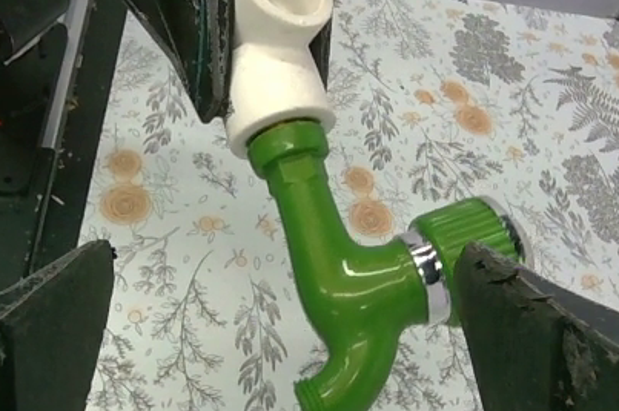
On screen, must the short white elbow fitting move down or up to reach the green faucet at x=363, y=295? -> down
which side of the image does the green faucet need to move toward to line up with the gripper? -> left
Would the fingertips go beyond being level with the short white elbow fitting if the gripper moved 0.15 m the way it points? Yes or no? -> Yes.
